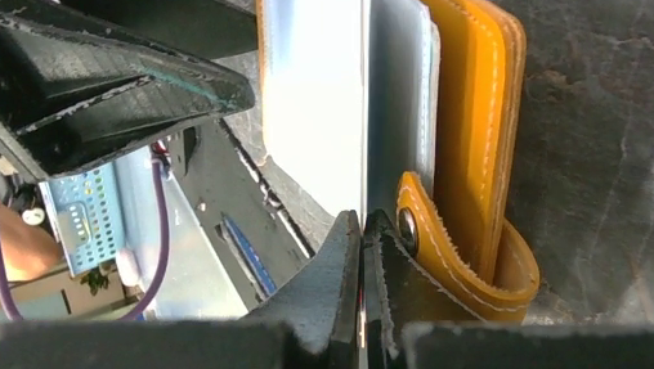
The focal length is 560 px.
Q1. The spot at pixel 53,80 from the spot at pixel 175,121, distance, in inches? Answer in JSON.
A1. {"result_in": 1.7}

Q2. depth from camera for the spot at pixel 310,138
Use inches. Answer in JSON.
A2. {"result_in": 7.7}

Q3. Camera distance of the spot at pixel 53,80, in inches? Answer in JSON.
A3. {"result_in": 7.9}

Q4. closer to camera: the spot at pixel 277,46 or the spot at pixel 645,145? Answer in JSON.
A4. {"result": "spot at pixel 645,145"}

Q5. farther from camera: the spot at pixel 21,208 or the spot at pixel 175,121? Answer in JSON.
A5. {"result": "spot at pixel 21,208"}

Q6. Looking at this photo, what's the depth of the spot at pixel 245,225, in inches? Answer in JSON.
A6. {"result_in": 13.3}

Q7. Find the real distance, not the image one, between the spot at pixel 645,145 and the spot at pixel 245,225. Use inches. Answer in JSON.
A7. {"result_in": 10.3}

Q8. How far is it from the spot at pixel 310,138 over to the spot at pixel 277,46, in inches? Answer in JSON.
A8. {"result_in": 1.4}

